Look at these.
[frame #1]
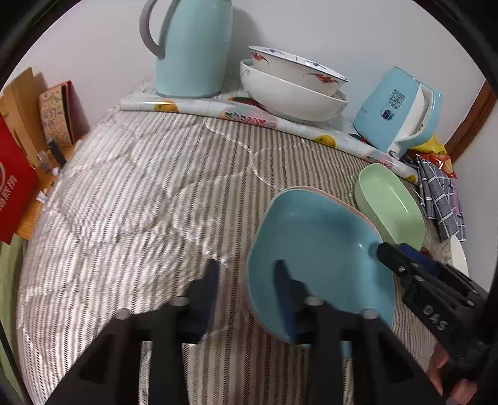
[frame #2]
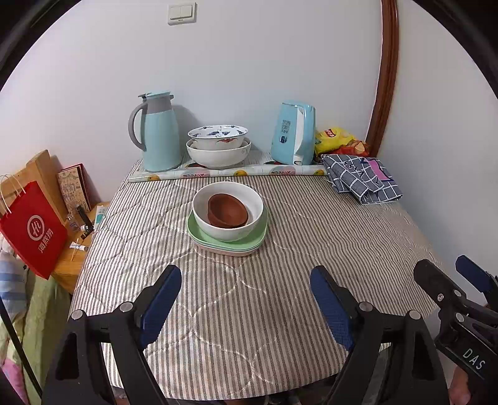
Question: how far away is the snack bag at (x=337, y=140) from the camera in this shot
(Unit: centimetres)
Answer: 59

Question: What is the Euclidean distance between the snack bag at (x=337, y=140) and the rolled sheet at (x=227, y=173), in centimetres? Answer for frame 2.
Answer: 42

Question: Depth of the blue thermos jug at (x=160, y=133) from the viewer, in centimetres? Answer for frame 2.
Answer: 46

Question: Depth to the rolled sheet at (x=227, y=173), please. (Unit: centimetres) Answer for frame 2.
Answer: 52

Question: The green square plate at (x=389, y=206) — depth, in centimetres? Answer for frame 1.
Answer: 25

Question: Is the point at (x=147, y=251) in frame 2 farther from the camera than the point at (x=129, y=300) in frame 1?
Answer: yep

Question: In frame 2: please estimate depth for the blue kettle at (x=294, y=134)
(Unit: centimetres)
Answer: 52

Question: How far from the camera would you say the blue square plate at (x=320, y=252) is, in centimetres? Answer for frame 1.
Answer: 17

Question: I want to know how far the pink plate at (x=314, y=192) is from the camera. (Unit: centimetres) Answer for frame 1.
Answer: 17

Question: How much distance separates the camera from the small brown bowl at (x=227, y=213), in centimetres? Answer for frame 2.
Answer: 33

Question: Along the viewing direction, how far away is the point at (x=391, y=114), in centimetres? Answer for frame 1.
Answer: 25

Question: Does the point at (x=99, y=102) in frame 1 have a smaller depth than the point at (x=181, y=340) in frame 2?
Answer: nope

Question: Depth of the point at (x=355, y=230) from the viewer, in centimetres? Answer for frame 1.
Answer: 18

